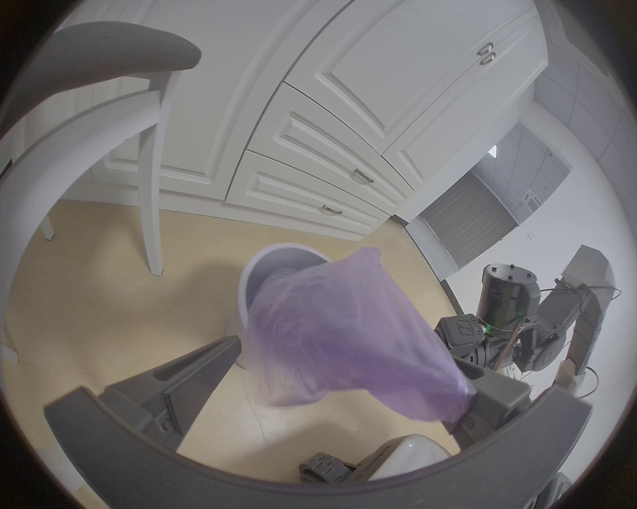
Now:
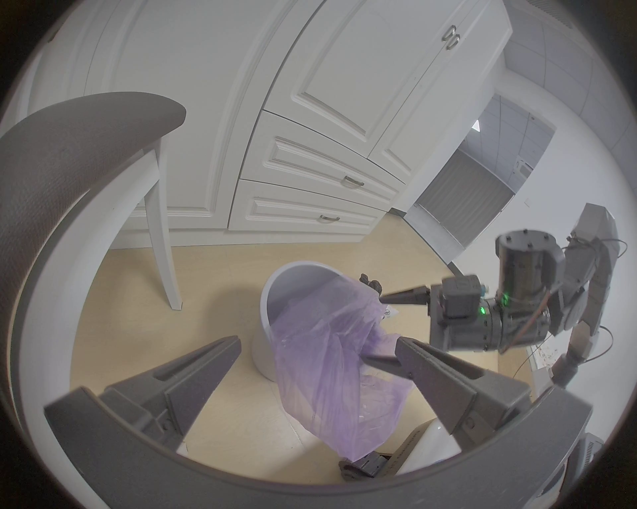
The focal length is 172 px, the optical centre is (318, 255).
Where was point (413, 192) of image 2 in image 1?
[418, 204]
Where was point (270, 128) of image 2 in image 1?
[287, 102]
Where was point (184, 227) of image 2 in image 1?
[180, 191]
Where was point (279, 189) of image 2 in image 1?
[286, 169]
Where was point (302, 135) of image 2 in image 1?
[319, 117]
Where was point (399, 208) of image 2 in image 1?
[402, 217]
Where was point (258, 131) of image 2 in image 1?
[275, 103]
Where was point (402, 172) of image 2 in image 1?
[414, 178]
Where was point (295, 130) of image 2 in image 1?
[314, 110]
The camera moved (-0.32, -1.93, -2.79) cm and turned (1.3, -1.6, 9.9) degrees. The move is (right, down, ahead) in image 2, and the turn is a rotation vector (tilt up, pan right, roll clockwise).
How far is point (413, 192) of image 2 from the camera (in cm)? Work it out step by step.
Same point in image 1: (418, 204)
Lens distortion: too large to triangulate
Depth ≈ 202.6 cm
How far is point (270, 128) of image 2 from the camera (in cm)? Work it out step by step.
Same point in image 1: (287, 102)
Lens distortion: too large to triangulate
Depth ≈ 34.4 cm
